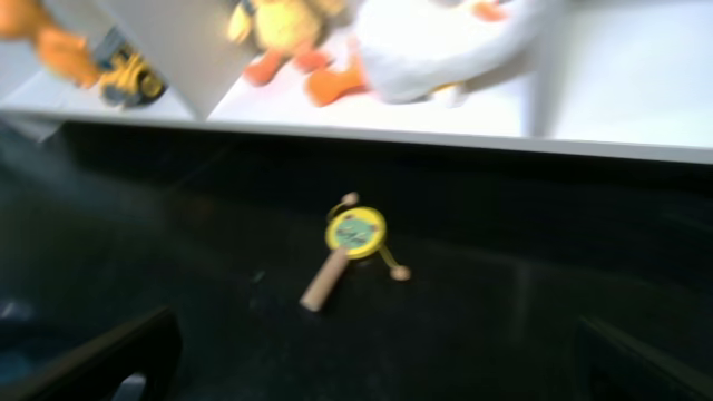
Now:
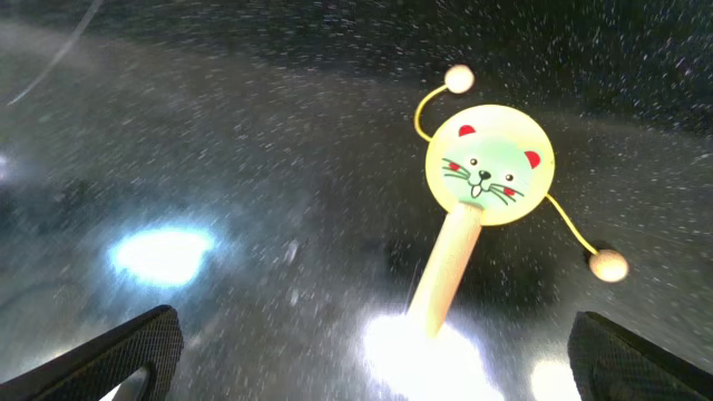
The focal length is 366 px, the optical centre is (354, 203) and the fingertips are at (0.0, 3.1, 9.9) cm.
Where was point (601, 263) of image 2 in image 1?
[397, 271]
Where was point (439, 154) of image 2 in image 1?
[334, 227]
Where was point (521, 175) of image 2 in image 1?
[368, 234]
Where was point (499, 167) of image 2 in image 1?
[359, 231]
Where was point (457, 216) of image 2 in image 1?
[336, 252]
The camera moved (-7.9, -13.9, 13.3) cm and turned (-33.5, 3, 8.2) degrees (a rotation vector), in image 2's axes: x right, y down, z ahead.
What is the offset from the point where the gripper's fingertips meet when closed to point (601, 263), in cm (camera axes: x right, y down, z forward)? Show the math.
Match in image 1: (397, 271)
Lens distortion: small
With the camera's turn undone = (397, 271) rotated by (33.5, -3, -8.2) degrees = (373, 43)
Parallax in x = 373 - 601 = -228 px
Pixels from centre = 373 - 354 = 19 px
Depth = (focal length * move right - pixels from centre * move ahead) / parallax = (366 * (-7.9) - 19 * 13.3) / (-228) = (-2891.4 - 252.7) / (-228) = -3144.1 / (-228) = 13.8 cm
Right of the camera = (x - centre x) * depth / focal length = (601 - 354) * 13.8 / 366 = 9.3 cm
Down from the camera = (y - centre y) * depth / focal length = (263 - 203) * 13.8 / 366 = 2.3 cm
From the fingertips = (right, down, depth) - fingertips = (9.3, 2.3, 13.8) - (0.0, 3.1, 9.9) = (9.3, -0.8, 3.9) cm
Would the fingertips close on that exact spot? no
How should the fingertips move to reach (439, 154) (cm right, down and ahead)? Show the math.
Match in image 1: (334, 227)
Lens distortion: small
With the camera's turn undone = (334, 227) rotated by (33.5, -3, -8.2) degrees = (297, -1)
Parallax in y = -1 - 154 = -155 px
Pixels from centre = -1 - 203 = -204 px
Depth = (focal length * move down - pixels from centre * move ahead) / parallax = (366 * (-13.9) - (-204) * 13.3) / (-155) = (-5087.4 - (-2713.2)) / (-155) = -2374.2 / (-155) = 15.3 cm
Right of the camera = (x - centre x) * depth / focal length = (439 - 354) * 15.3 / 366 = 3.6 cm
Down from the camera = (y - centre y) * depth / focal length = (154 - 203) * 15.3 / 366 = -2.0 cm
From the fingertips = (right, down, depth) - fingertips = (3.6, -2.0, 15.3) - (0.0, 3.1, 9.9) = (3.6, -5.1, 5.4) cm
Would the fingertips close on that exact spot? no
